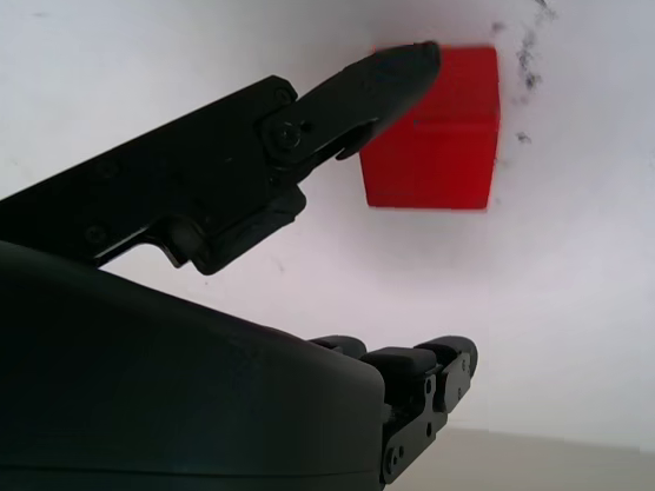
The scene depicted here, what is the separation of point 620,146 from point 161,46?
8.58 inches

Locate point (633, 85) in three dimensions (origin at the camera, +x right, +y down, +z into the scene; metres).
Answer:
(0.128, -0.067, 0.188)

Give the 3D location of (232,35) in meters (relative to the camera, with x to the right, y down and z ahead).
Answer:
(-0.040, -0.089, 0.200)

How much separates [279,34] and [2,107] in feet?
0.565

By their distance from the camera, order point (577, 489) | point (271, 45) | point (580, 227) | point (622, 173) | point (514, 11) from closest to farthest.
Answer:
point (514, 11), point (271, 45), point (622, 173), point (580, 227), point (577, 489)

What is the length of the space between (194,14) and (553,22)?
14.4 cm

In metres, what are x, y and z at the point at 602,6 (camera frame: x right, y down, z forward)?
(0.100, -0.087, 0.165)

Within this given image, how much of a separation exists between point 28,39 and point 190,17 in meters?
0.087

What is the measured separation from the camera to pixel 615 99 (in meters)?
0.195

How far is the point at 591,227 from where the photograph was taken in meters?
0.258

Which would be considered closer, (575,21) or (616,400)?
(575,21)

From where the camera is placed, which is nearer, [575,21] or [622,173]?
[575,21]

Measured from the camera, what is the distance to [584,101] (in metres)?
0.198

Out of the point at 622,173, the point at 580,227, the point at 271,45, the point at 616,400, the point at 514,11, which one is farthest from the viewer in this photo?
the point at 616,400

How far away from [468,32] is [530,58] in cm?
2.9

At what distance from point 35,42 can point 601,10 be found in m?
0.247

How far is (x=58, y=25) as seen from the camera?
216mm

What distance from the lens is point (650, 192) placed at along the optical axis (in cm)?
23.2

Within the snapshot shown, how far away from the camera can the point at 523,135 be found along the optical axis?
216 millimetres

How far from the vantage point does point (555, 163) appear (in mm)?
226

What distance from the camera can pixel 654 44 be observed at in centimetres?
17.3

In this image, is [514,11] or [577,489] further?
[577,489]

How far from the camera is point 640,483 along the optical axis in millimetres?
644
